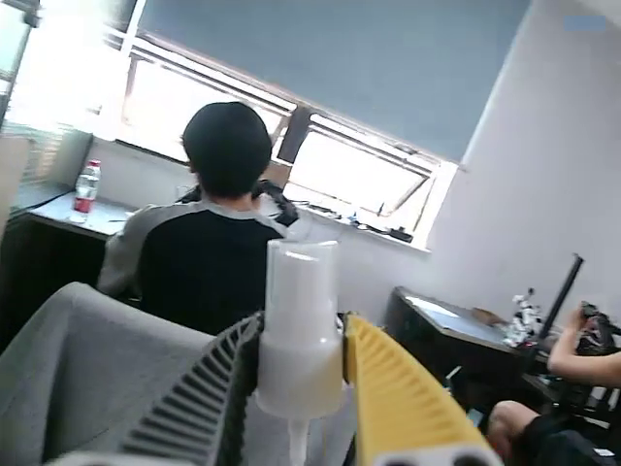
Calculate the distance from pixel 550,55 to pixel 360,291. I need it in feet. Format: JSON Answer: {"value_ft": 5.4}
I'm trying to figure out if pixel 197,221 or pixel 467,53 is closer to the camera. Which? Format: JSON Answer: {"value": "pixel 197,221"}
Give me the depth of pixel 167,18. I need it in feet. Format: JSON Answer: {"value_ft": 6.9}
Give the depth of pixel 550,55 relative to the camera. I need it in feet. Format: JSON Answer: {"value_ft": 7.9}
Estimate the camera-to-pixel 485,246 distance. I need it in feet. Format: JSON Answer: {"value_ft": 8.3}
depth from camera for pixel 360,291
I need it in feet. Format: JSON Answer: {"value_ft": 8.1}
